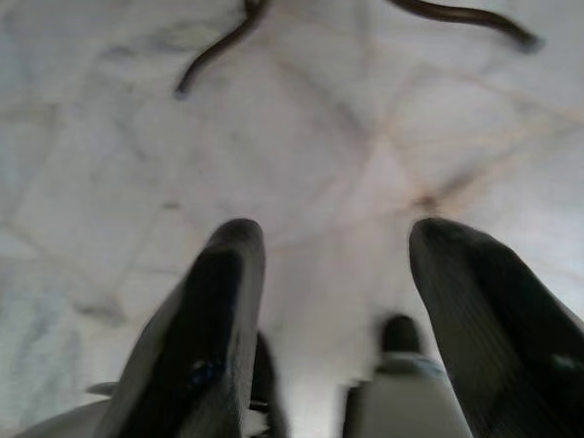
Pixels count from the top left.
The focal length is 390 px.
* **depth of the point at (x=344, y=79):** 743 millimeters
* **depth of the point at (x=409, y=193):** 643 millimeters
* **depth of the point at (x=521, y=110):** 623 millimeters
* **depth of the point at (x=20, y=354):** 790 millimeters
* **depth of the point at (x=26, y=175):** 845 millimeters
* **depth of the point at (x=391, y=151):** 663 millimeters
